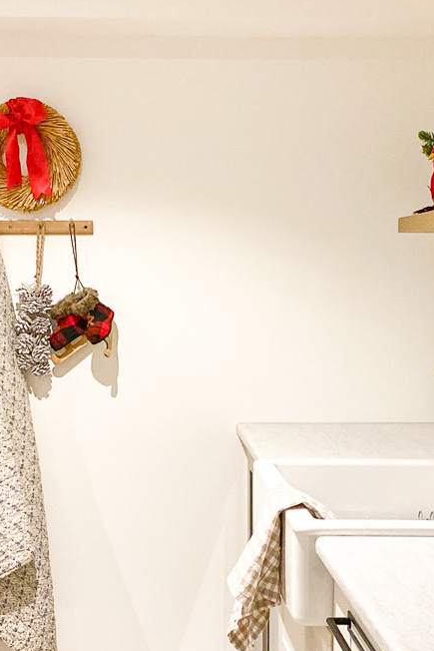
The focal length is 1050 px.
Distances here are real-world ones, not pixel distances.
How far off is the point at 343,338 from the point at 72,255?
82 cm

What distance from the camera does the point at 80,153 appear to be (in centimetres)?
303

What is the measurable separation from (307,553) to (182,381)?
1.40 metres

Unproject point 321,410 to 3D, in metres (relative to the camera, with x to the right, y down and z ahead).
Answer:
(0.31, 0.25, 3.09)

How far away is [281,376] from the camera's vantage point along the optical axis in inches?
121

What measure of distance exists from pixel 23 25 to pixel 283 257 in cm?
97

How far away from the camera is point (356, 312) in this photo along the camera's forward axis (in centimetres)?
309

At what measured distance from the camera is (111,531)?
3.10m

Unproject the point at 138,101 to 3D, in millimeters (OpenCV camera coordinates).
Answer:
(-225, -644, 3052)

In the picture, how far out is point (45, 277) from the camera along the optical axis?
3.07 m

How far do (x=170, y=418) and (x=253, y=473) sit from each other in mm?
453

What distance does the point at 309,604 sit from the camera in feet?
5.71

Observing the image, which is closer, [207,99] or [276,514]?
[276,514]

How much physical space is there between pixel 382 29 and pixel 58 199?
103 centimetres

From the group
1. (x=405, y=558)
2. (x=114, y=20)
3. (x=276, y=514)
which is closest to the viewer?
(x=405, y=558)

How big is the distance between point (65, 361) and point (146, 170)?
1.97 ft

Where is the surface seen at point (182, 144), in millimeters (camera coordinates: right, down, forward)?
(-99, -522, 3053)

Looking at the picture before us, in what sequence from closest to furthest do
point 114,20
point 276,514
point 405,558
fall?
1. point 405,558
2. point 276,514
3. point 114,20

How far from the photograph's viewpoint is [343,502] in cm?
242

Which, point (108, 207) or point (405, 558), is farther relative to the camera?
point (108, 207)

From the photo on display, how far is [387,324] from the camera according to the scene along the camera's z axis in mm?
3089

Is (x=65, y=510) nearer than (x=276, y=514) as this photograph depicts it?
No

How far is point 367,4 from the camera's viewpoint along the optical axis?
2.82 meters
